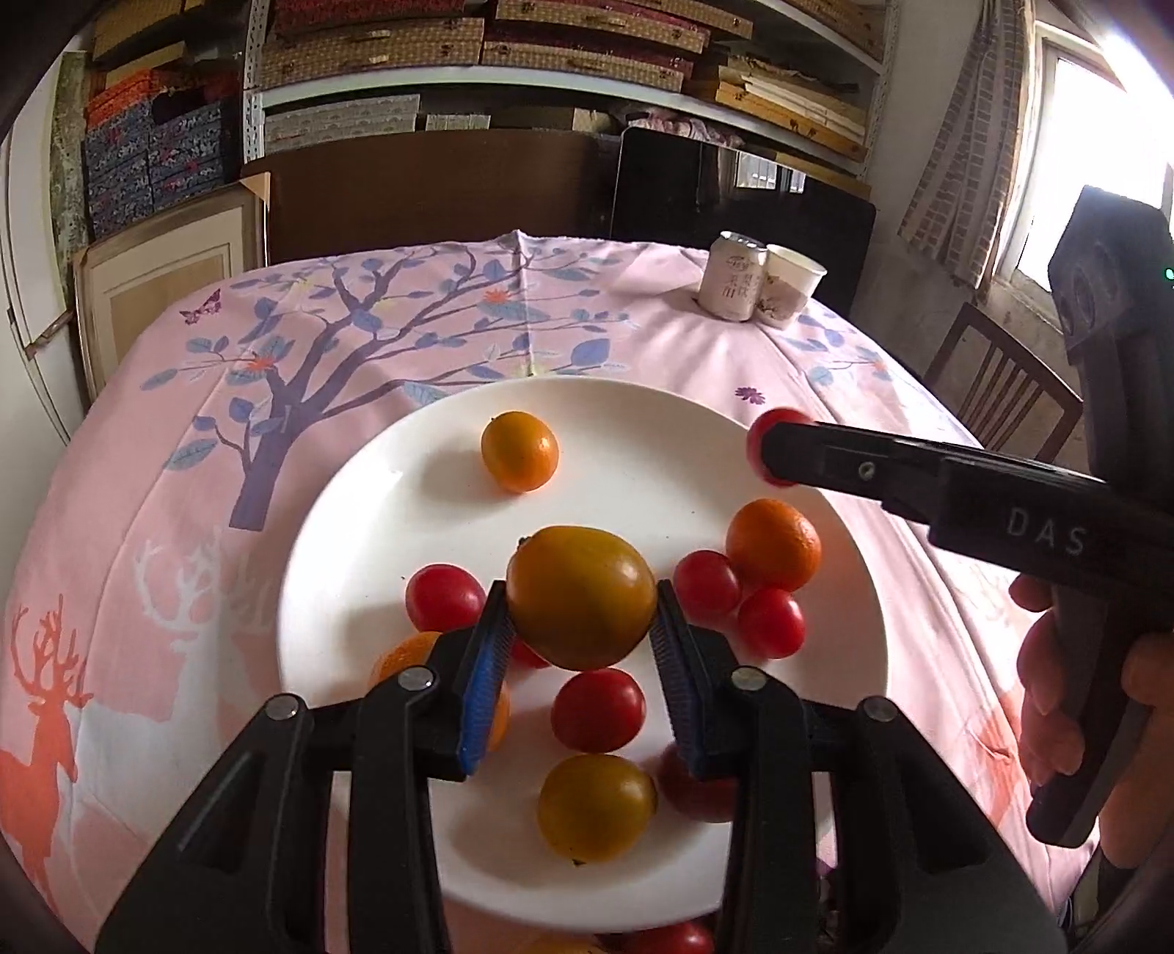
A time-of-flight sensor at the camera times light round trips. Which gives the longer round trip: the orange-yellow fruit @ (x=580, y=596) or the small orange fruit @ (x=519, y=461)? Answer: the small orange fruit
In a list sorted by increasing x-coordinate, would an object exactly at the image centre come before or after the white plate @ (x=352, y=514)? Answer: after
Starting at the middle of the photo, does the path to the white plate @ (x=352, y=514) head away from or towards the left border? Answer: towards
